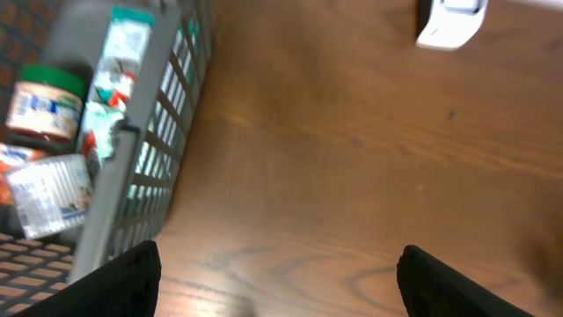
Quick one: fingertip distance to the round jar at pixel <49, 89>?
0.403 metres
